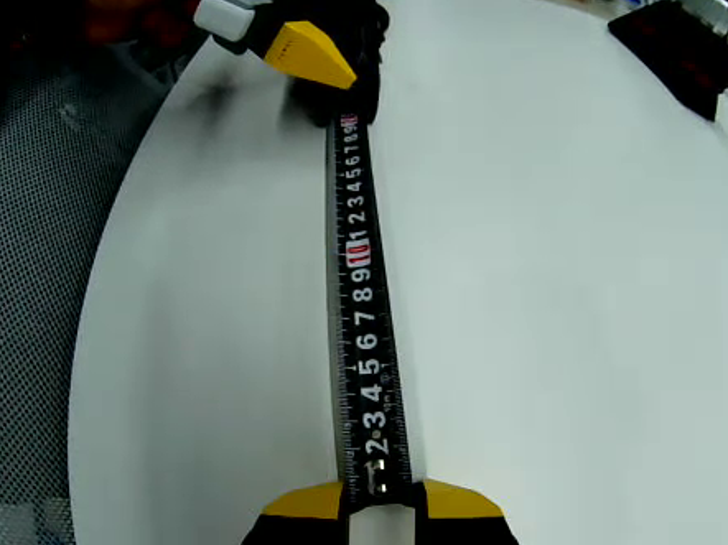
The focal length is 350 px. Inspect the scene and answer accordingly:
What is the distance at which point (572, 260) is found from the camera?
5.89 inches

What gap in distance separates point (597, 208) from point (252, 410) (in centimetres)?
20.3

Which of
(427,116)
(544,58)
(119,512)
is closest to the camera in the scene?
(119,512)

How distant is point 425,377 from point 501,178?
0.114 metres

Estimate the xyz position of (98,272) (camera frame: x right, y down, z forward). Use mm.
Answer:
(-163, -5, 169)

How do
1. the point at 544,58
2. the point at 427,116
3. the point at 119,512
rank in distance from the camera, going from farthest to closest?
the point at 544,58 > the point at 427,116 > the point at 119,512

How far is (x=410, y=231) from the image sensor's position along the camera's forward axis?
0.162m

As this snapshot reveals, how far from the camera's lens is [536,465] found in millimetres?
111

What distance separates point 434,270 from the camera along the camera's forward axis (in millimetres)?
152

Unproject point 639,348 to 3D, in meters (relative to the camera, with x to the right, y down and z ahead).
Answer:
(0.133, 0.033, 0.127)

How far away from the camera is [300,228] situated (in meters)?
0.167

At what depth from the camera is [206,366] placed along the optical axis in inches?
5.49

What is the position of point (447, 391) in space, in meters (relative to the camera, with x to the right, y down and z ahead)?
(0.033, 0.046, 0.128)

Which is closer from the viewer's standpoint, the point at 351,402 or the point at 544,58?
the point at 351,402

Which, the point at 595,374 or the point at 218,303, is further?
the point at 218,303

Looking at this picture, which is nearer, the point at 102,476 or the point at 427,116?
the point at 102,476

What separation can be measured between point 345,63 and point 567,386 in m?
0.191

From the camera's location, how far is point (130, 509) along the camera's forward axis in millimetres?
108

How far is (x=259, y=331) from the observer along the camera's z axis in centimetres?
14.5

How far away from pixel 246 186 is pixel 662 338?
23.7 cm

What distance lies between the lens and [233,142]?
203 millimetres

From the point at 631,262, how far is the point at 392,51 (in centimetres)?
22.8

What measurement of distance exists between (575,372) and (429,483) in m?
0.082
